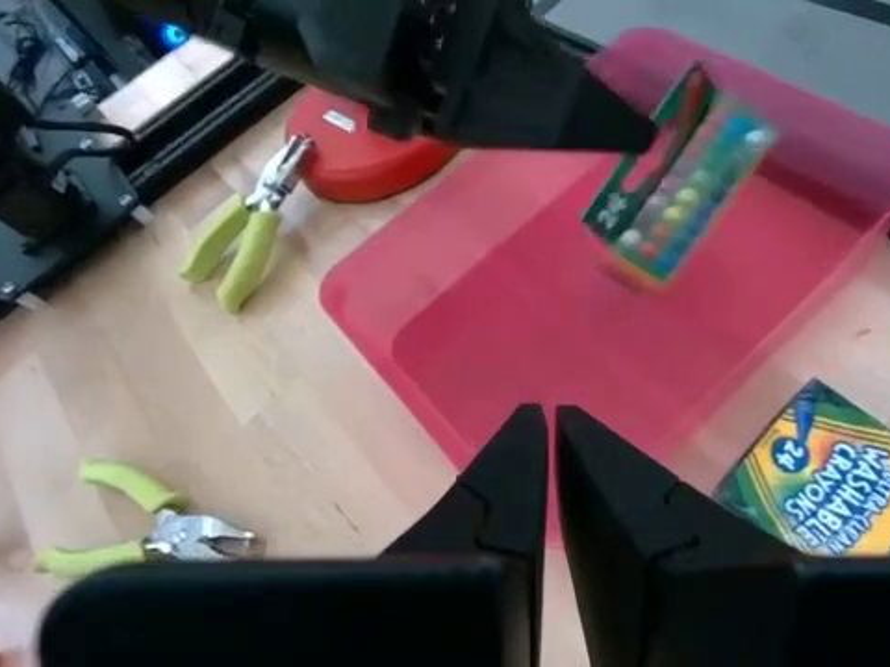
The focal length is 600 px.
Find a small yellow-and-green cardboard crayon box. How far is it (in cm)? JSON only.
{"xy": [677, 176], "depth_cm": 22.2}
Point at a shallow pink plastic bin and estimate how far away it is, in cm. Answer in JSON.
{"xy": [462, 325], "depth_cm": 36.5}
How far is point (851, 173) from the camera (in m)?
0.309
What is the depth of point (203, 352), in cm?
40.8
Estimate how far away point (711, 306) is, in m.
0.330
